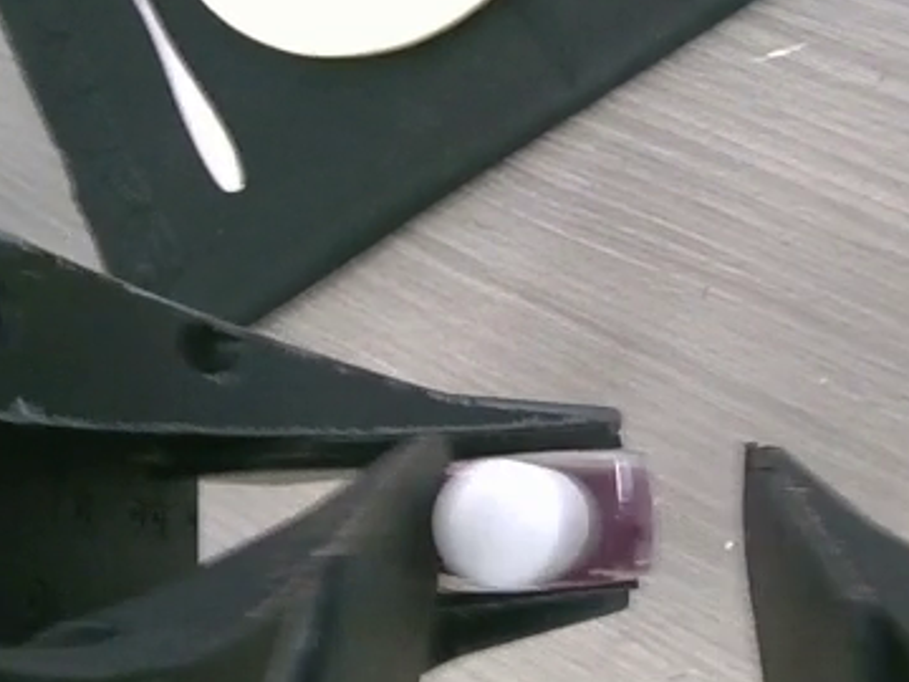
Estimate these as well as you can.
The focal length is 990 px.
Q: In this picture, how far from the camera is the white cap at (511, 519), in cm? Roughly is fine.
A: I'd estimate 12 centimetres.
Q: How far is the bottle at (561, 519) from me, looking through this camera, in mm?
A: Around 120 millimetres.
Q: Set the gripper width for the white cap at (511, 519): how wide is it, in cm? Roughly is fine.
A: Somewhere near 2 centimetres.
